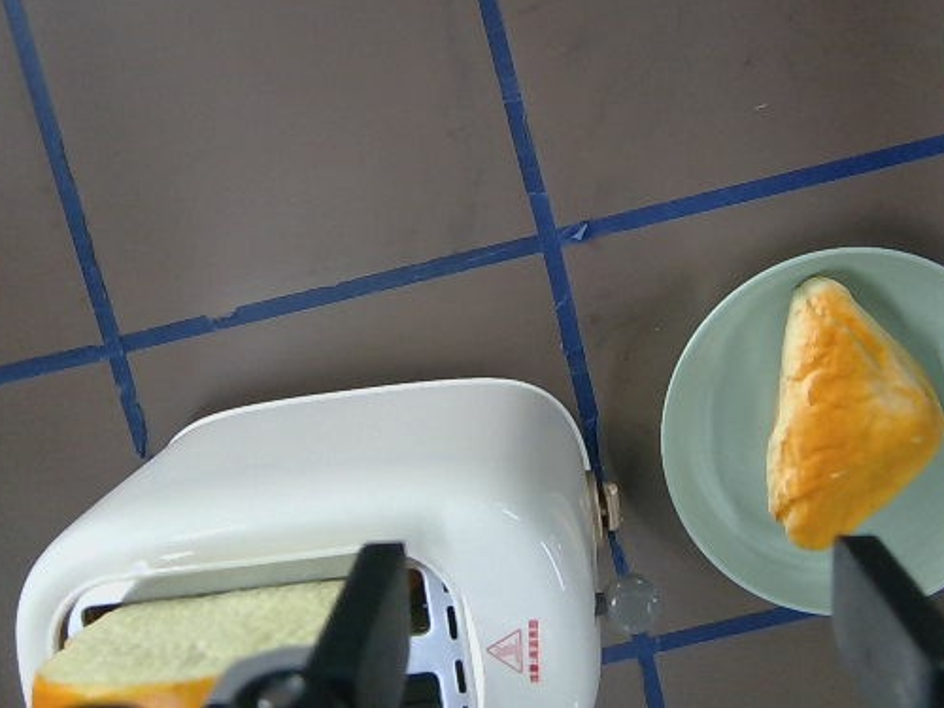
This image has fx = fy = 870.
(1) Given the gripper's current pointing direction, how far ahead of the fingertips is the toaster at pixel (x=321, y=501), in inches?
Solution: 6.4in along the approach axis.
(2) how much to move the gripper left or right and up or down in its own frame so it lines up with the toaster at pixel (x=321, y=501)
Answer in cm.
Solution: You'd move 9.8cm left and 4.8cm down.
